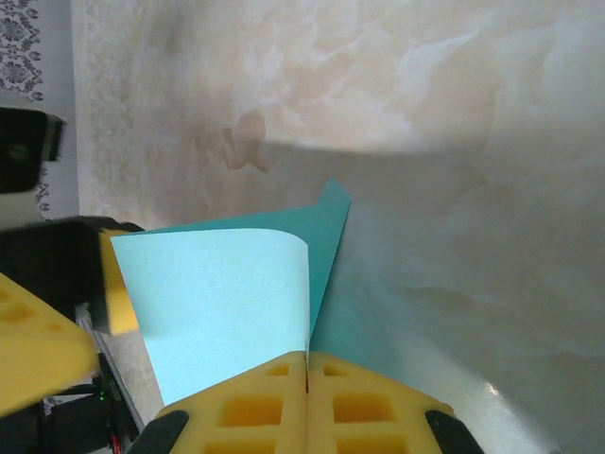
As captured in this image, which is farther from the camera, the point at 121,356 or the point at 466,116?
the point at 121,356

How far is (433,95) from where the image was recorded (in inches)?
3.83

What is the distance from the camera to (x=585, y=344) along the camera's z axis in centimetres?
7.5

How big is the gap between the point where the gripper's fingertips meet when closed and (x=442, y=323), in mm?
39

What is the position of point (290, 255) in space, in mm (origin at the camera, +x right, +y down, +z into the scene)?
(-4, 8, 116)

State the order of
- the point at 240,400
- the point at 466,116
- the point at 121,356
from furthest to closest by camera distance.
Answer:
1. the point at 121,356
2. the point at 466,116
3. the point at 240,400

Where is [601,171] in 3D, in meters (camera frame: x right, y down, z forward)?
(0.058, -0.011, 0.071)

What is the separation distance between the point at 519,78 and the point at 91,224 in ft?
0.661

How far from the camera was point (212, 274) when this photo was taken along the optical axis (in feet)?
0.408

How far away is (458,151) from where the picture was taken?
3.68 inches

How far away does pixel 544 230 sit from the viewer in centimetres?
7.9

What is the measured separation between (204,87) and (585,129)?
18.2 cm

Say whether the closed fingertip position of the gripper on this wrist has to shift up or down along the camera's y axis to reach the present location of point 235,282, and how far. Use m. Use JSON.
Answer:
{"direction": "up", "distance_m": 0.018}

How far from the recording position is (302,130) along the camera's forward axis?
0.141m

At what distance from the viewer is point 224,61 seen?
0.604 feet

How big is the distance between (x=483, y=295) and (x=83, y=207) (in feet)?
1.974

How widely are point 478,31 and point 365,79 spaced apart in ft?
0.118

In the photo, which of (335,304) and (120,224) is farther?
(120,224)

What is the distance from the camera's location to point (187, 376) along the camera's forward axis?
0.138 meters

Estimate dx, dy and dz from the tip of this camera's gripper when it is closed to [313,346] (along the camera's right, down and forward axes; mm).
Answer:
(4, 10, 51)

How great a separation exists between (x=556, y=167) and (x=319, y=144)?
0.076m

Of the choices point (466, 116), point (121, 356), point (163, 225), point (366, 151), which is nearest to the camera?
point (466, 116)

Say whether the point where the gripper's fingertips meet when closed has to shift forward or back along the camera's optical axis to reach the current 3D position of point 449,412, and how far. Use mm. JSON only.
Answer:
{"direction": "back", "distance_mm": 30}

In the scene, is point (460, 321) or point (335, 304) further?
point (335, 304)

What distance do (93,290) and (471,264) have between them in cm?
19.3

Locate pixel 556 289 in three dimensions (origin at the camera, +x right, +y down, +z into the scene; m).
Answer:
(0.054, 0.013, 0.078)

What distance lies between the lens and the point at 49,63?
0.580 m
